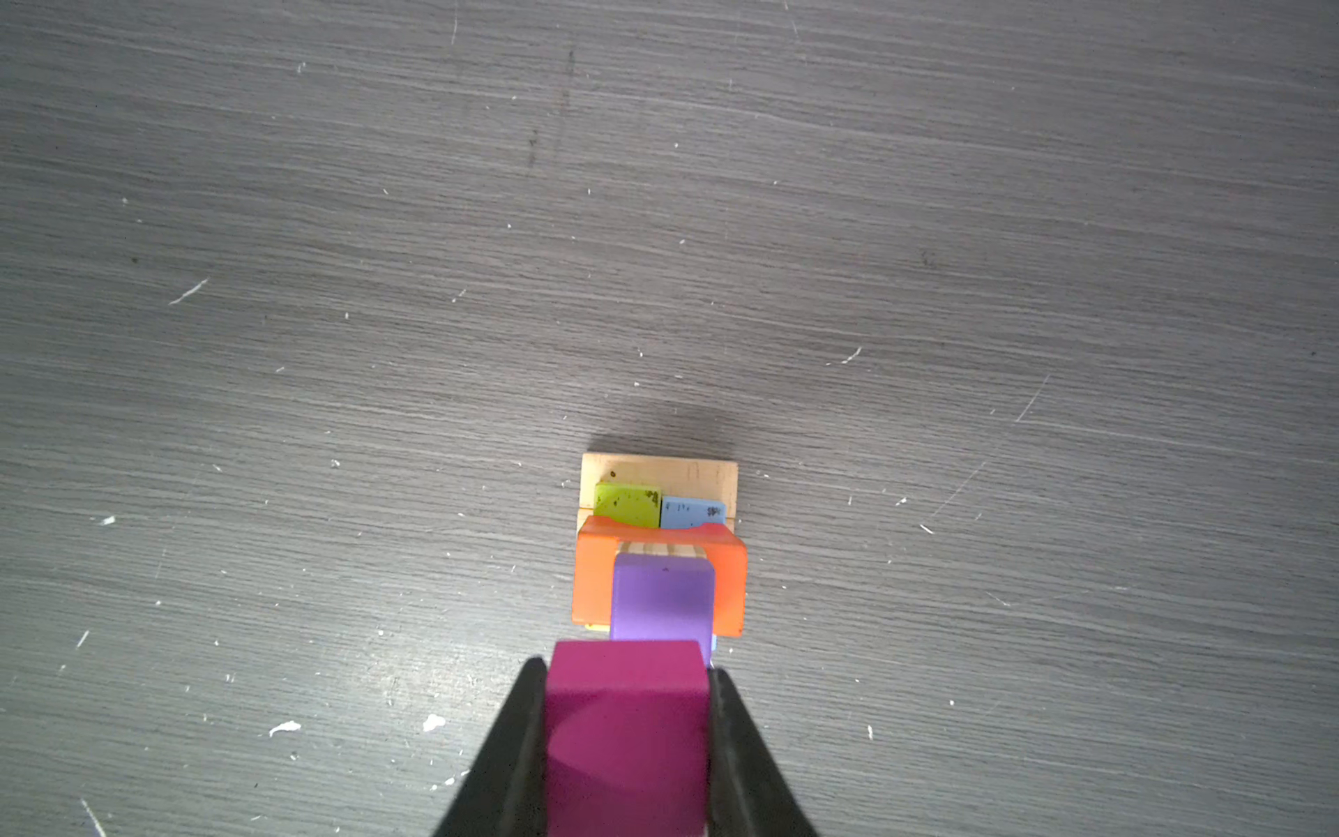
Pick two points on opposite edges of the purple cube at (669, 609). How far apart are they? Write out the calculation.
Actual span ≈ 2.9 cm
Endpoints: (612, 606), (713, 612)
Span in pixels = √((713 − 612)² + (612 − 606)²) = 101 px
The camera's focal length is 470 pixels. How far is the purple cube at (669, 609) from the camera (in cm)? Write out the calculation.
Depth = focal length × actual span ÷ span in pixels = 470 × 2.9 ÷ 101 = 13.5 cm
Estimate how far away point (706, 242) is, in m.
0.238
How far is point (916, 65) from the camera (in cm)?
23.6
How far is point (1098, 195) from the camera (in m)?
0.233
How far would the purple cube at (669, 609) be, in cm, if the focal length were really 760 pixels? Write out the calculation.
Depth = focal length × actual span ÷ span in pixels = 760 × 2.9 ÷ 101 = 21.8 cm
